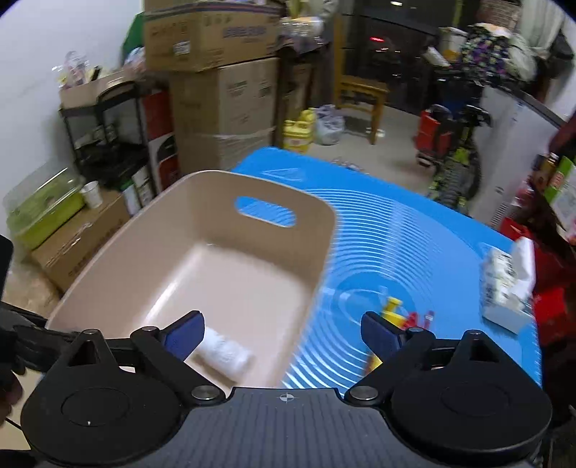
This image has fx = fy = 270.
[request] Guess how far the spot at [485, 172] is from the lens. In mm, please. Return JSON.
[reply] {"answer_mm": 1153}
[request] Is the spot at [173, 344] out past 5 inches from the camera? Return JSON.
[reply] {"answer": false}
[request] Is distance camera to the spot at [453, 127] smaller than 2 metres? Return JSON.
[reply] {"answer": true}
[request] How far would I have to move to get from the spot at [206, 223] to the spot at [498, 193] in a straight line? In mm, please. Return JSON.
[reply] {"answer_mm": 1462}
